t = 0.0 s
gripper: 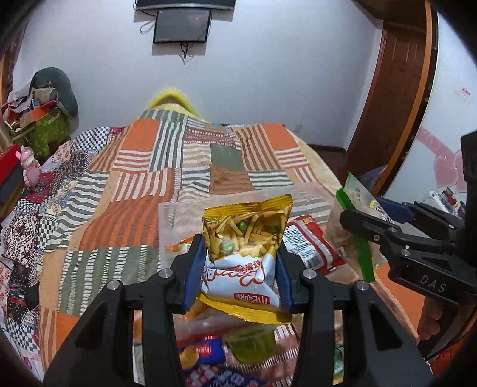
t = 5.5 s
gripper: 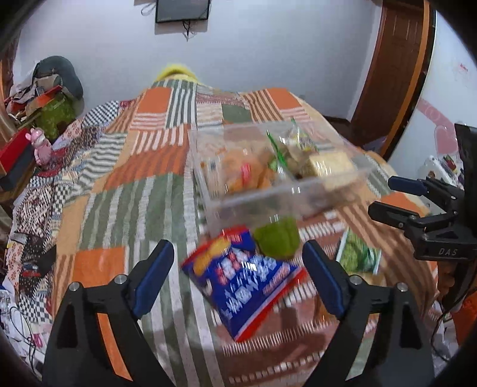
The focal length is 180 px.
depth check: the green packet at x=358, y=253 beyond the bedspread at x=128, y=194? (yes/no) No
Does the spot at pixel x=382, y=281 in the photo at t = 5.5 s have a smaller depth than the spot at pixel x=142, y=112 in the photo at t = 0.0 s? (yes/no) Yes
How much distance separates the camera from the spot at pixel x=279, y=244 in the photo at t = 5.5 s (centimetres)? 17.3
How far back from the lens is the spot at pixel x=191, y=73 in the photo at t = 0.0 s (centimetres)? 116.6
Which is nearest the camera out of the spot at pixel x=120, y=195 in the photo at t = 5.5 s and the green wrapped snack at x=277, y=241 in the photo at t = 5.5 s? green wrapped snack at x=277, y=241 in the photo at t = 5.5 s
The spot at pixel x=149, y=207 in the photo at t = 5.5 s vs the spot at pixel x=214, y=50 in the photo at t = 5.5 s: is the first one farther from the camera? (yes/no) No
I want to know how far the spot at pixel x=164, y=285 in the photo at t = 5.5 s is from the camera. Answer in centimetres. 17.3
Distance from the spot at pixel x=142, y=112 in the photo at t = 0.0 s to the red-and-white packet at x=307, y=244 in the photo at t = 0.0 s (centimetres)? 152.8
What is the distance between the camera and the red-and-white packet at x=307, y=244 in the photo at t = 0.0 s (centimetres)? 24.1
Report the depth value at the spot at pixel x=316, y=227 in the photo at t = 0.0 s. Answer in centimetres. 27.3
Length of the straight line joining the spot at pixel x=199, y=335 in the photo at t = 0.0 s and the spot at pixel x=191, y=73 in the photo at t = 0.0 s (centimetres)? 152.0
